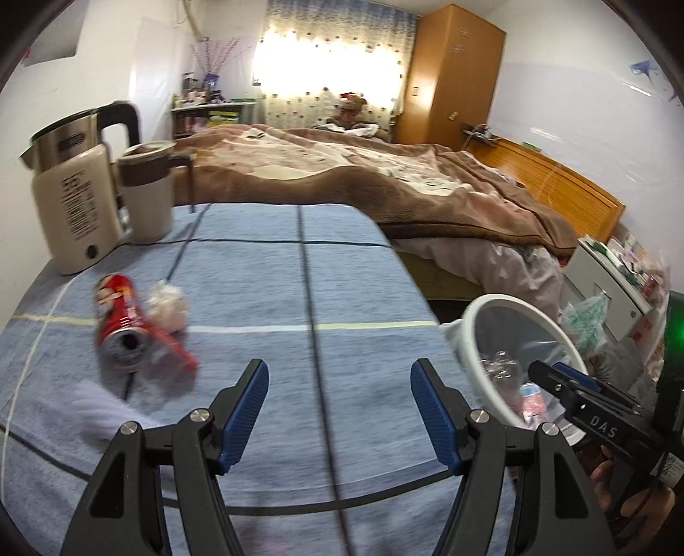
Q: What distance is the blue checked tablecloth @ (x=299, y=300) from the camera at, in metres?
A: It's about 0.269 metres away.
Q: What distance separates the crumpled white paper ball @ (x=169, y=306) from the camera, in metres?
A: 0.193 metres from the camera.
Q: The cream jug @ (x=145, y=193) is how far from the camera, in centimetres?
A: It's roughly 26.1 centimetres from the lens.
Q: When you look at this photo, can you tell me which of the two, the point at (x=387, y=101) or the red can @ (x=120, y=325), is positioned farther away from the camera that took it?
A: It would be the point at (x=387, y=101).
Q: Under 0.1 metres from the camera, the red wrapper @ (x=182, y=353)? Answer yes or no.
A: No
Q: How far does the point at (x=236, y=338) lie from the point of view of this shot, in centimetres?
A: Estimated at 21.8 centimetres.
